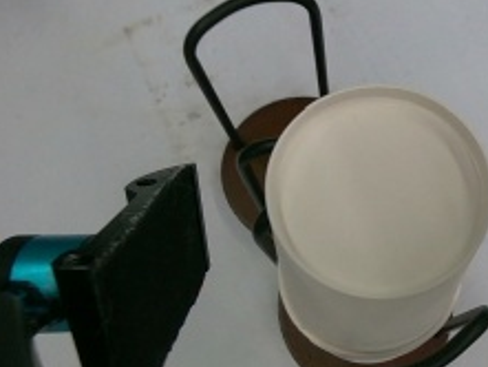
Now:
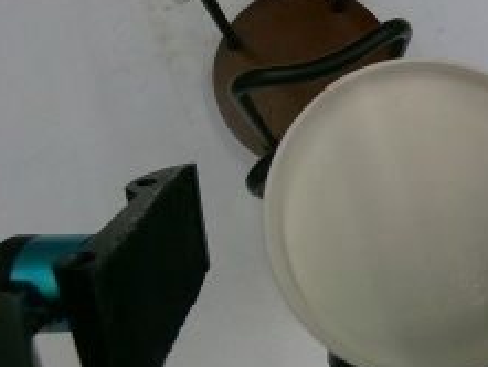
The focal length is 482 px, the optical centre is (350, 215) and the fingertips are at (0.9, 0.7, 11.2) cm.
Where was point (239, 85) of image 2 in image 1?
[243, 157]
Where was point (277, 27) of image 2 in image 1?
[272, 129]
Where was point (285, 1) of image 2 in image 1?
[279, 109]
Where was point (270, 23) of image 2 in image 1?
[266, 127]
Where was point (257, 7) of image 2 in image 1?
[256, 116]
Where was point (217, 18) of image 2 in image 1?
[224, 121]
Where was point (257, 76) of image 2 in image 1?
[257, 147]
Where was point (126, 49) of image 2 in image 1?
[146, 157]
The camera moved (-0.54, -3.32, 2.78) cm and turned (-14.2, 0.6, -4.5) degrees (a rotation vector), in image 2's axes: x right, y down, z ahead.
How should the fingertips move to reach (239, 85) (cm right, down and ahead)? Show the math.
Same point in image 1: (243, 157)
Lens distortion: small
Without the rotation = (243, 157) rotated by (14.2, -0.6, 4.5) degrees = (241, 20)
Shift in y = 20 - 85 = -65 px
Pixels from centre = 20 - 215 = -195 px
Depth = (focal length × move down - pixels from centre × move ahead) / shift = (482 × (-3.32) - (-195) × 2.78) / (-65) = (-1600.24 - (-542.1)) / (-65) = -1058.14 / (-65) = 16.3 cm
Right of the camera = (x - centre x) × depth / focal length = (239 - 350) × 16.3 / 482 = -3.8 cm
Down from the camera = (y - centre y) × depth / focal length = (85 - 215) × 16.3 / 482 = -4.4 cm
From the fingertips = (right, down, depth) - fingertips = (-3.8, -4.4, 16.3) - (0.9, 0.7, 11.2) = (-4.7, -5.1, 5.1) cm
Between the fingers? no
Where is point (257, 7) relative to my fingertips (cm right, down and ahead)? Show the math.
Same point in image 1: (256, 116)
Lens distortion: small
Without the rotation = (256, 116) rotated by (14.2, -0.6, 4.5) degrees = (256, -27)
Shift in y = -27 - 7 = -34 px
Pixels from centre = -27 - 215 = -242 px
Depth = (focal length × move down - pixels from centre × move ahead) / shift = (482 × (-3.32) - (-242) × 2.78) / (-34) = (-1600.24 - (-672.76)) / (-34) = -927.48 / (-34) = 27.3 cm
Right of the camera = (x - centre x) × depth / focal length = (257 - 350) × 27.3 / 482 = -5.3 cm
Down from the camera = (y - centre y) × depth / focal length = (7 - 215) × 27.3 / 482 = -11.8 cm
From the fingertips = (right, down, depth) - fingertips = (-5.3, -11.8, 27.3) - (0.9, 0.7, 11.2) = (-6.2, -12.5, 16.1) cm
Between the fingers? no
